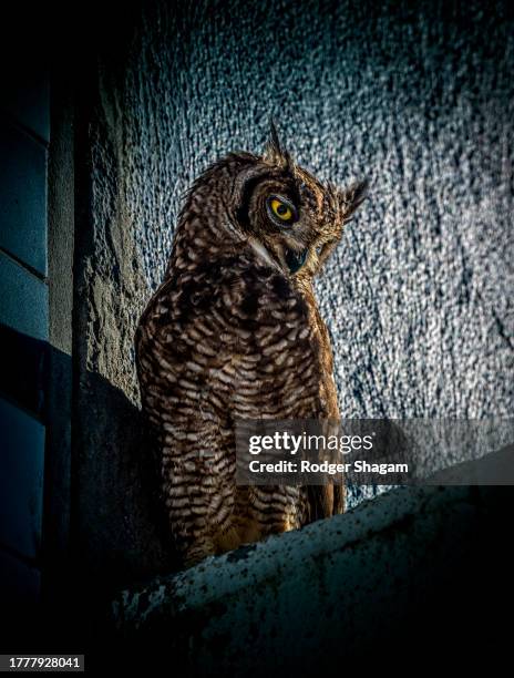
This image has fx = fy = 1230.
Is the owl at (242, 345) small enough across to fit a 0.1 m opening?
No.

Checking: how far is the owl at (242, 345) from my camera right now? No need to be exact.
About 1.11 m.

